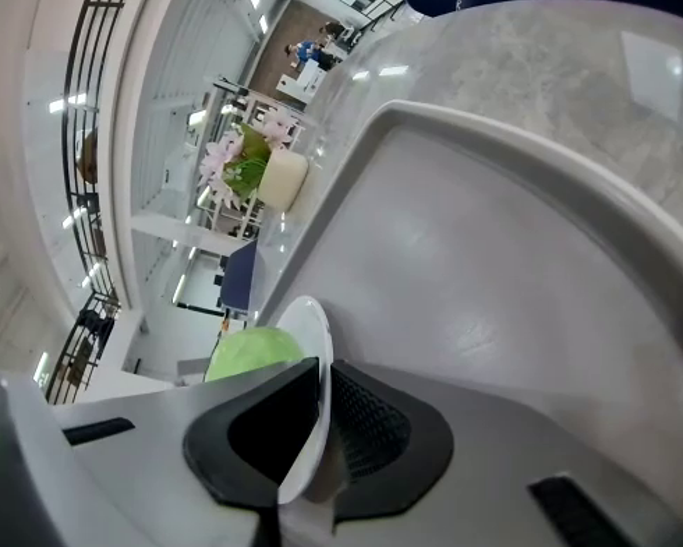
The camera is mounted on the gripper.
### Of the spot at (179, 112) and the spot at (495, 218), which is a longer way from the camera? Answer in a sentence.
When the spot at (179, 112) and the spot at (495, 218) are compared by camera distance, the farther is the spot at (179, 112).

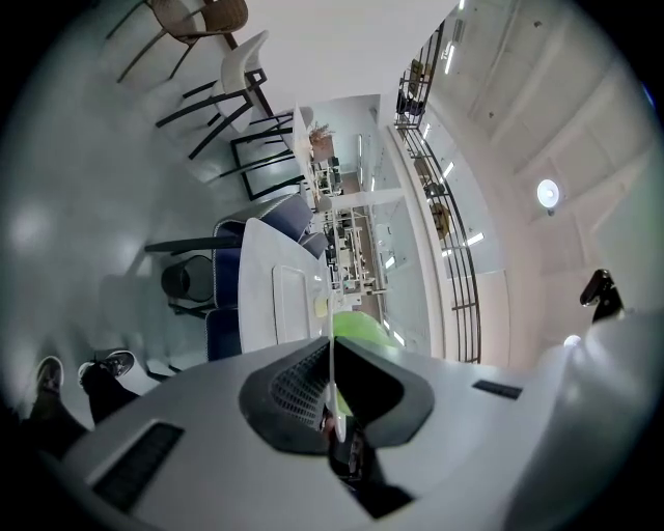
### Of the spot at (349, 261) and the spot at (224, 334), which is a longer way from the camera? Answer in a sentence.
When the spot at (349, 261) and the spot at (224, 334) are compared by camera distance, the farther is the spot at (349, 261).

